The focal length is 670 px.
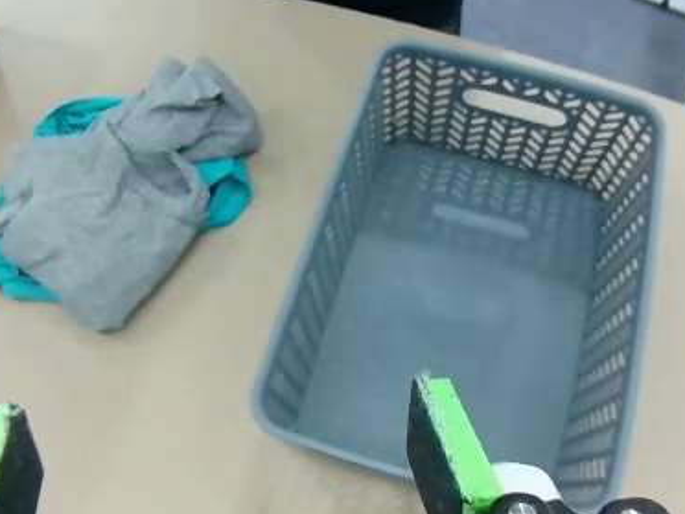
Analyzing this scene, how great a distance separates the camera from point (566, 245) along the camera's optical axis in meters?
0.532

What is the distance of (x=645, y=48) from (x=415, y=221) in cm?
152.0

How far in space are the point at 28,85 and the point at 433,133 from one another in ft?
1.368

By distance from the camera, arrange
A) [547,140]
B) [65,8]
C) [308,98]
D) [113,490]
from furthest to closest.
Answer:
1. [65,8]
2. [308,98]
3. [547,140]
4. [113,490]

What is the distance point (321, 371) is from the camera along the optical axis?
500mm

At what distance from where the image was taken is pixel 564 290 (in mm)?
517

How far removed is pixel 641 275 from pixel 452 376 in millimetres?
166

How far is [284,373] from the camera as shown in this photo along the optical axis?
1.359 ft

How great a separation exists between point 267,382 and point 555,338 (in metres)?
0.242

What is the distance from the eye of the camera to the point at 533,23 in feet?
5.713

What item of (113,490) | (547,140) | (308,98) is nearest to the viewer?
(113,490)

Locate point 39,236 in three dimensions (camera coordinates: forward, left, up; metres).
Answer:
(0.503, 0.245, 0.015)

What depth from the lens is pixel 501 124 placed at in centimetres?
51.7

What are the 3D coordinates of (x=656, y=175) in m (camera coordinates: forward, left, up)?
(0.419, -0.213, 0.054)

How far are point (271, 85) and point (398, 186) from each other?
0.531 feet

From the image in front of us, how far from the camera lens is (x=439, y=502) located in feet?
0.353

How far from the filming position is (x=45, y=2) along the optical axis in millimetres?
676

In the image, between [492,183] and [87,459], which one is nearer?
[87,459]

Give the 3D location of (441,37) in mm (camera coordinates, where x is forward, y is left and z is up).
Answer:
(632, -97, 216)

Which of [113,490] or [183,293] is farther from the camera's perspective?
[183,293]

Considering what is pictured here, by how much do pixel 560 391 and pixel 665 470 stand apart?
0.108 meters

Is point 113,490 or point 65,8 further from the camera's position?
point 65,8

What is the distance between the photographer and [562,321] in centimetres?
50.7
